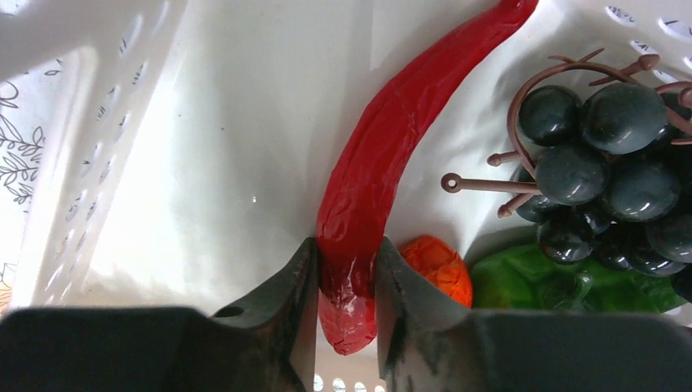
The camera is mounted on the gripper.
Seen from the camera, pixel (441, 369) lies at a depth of 4.8cm.
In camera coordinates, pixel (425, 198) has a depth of 14.2cm.
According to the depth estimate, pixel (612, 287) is 13.4cm from the camera.
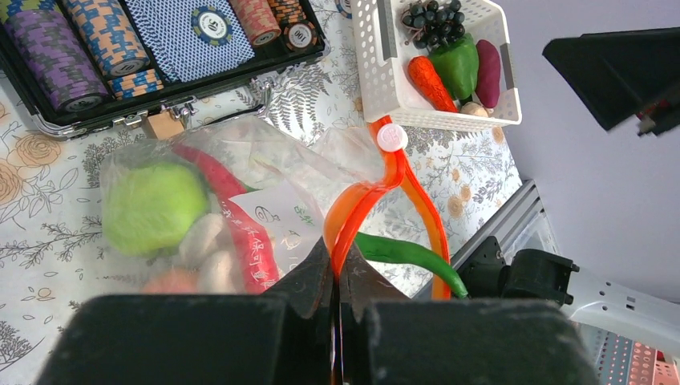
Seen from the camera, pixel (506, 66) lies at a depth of 58.6cm.
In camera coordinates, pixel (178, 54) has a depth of 32.2cm.
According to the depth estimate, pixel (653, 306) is 41.0cm from the camera.
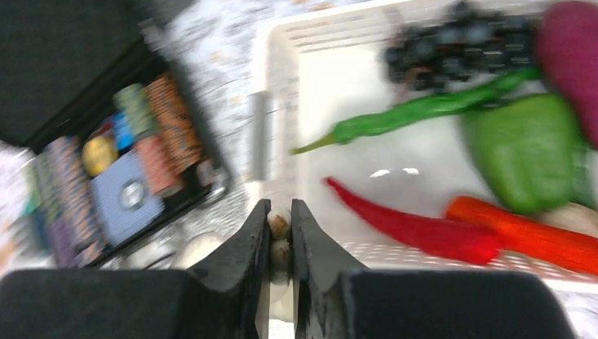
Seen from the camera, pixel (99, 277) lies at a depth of 3.3cm.
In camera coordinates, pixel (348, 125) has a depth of 34.0cm.
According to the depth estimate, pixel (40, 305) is 3.1cm from the camera.
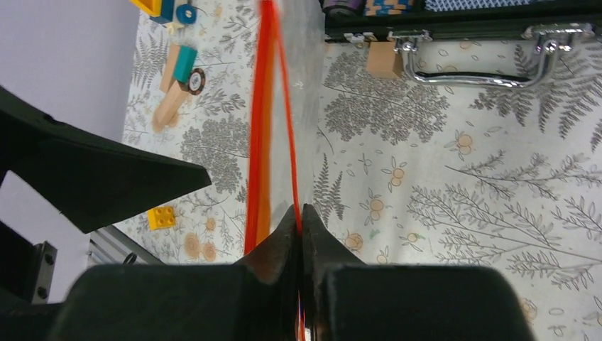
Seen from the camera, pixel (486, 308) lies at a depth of 3.1cm.
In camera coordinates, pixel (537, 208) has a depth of 22.1cm.
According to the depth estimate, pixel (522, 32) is 20.1cm from the camera.
